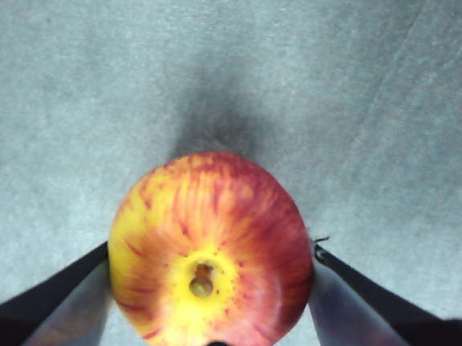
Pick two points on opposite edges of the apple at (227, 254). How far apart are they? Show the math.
Actual size: about 6.6 cm
Edges: (110, 265), (309, 247)
Size in the image = sqrt((309 - 110)^2 + (265 - 247)^2) = 200 px
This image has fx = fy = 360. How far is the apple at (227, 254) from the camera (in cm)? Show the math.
Depth = focal length * actual size / size in the image = 360 * 6.6 / 200 = 11.9 cm
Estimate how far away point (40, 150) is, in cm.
17.4
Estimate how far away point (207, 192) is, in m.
0.109
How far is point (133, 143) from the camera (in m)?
0.171
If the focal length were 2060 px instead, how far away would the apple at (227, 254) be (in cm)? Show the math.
Depth = focal length * actual size / size in the image = 2060 * 6.6 / 200 = 68.0 cm
